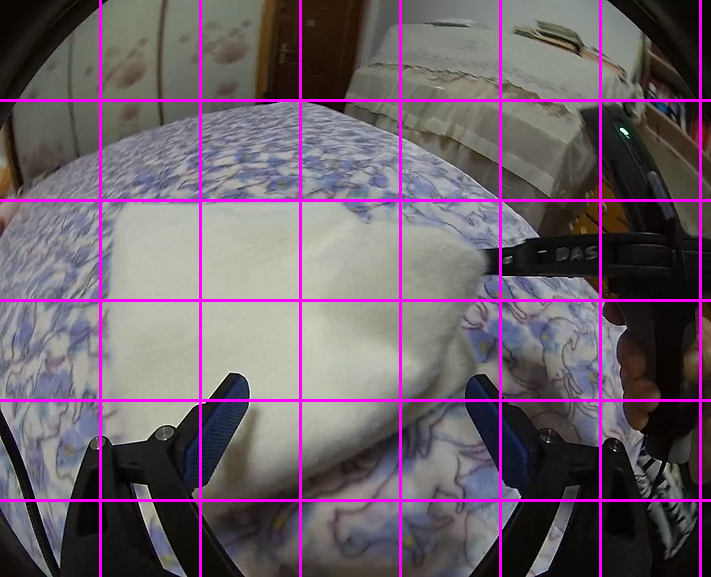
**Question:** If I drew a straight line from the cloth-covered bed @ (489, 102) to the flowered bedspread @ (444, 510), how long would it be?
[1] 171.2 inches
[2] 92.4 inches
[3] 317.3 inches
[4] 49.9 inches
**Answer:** 4

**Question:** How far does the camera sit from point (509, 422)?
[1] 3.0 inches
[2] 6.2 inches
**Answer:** 1

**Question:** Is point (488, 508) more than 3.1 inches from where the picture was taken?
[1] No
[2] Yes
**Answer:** 2

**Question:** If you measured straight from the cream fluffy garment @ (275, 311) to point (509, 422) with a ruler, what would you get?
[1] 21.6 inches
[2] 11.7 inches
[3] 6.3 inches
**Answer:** 3

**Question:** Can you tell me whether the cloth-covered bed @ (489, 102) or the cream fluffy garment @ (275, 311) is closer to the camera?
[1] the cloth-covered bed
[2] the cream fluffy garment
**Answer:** 2

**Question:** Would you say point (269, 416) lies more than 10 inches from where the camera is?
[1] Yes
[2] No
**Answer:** 2

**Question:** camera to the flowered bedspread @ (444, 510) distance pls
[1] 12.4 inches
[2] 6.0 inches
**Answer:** 2

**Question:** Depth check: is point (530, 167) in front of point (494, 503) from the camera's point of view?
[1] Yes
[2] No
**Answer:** 2

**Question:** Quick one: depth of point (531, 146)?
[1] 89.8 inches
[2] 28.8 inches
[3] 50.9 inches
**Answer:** 2

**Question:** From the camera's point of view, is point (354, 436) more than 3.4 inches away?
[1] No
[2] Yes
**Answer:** 2

